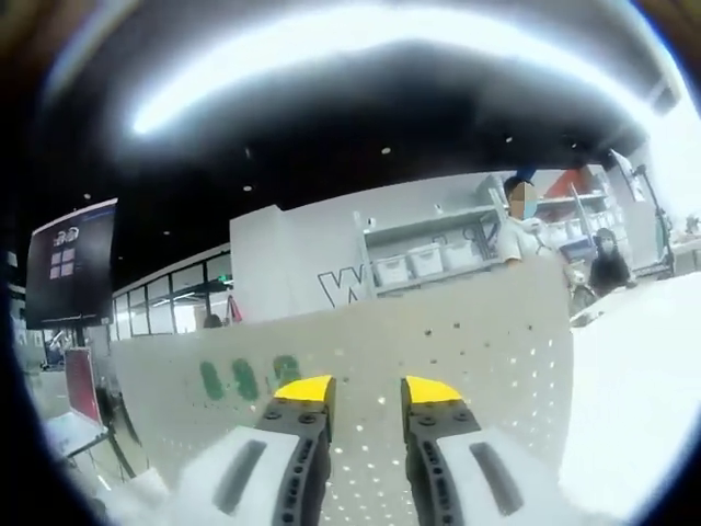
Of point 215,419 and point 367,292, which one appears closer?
point 215,419

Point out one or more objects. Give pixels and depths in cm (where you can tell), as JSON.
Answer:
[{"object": "plate", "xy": [471, 351], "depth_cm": 18.2}, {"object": "green hooks", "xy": [243, 378], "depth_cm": 19.0}, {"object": "dark screen", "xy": [71, 263]}]

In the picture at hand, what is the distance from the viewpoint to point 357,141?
2.16 metres

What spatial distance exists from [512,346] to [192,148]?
255.8 centimetres

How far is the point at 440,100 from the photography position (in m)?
1.72

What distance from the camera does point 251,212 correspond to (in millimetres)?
2843

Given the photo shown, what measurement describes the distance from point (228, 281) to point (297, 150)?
253.1cm

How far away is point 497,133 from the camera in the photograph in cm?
217.2

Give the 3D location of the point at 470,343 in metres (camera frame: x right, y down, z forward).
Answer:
(0.094, 0.066, 0.183)

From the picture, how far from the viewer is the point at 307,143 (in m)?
2.02

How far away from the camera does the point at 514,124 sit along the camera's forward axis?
2.00m

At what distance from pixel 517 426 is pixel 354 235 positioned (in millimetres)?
2777

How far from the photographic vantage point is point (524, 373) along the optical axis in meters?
0.17

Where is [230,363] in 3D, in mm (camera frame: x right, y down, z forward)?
(-136, 95, 193)

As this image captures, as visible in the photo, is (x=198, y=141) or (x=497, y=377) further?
(x=198, y=141)

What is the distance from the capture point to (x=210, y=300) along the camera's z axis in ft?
11.29

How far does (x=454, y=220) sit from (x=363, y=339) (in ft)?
8.27

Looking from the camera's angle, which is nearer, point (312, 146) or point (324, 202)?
point (312, 146)
